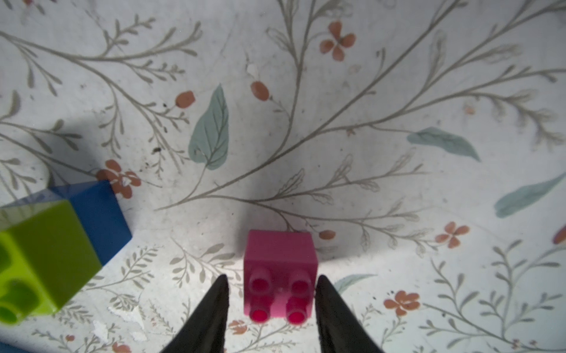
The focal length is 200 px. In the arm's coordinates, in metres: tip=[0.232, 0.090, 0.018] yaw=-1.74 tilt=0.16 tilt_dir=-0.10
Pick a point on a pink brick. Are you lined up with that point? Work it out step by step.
Pink brick: at (280, 259)
Going straight down, the gripper lands at: (276, 285)
Gap right in the picture ≈ 0.002 m
Gap up in the picture ≈ 0.019 m
Picture right, in the arm's axes = (cos(yaw), sin(yaw)) = (cos(-1.74), sin(-1.74)) = (-0.168, -0.986)
Picture up, in the arm's axes = (-sin(yaw), cos(yaw)) = (0.986, -0.168)
Move = gap right × picture right + gap up × picture up = 0.002 × (-0.168, -0.986) + 0.019 × (0.986, -0.168) = (0.018, -0.005) m
Goal = tip + move = (0.232, 0.090) + (0.018, -0.005) = (0.250, 0.085) m
Distance to move = √(0.018² + (-0.005)²) = 0.019 m
Lined up (within 0.02 m)? 0.019 < 0.02, so yes
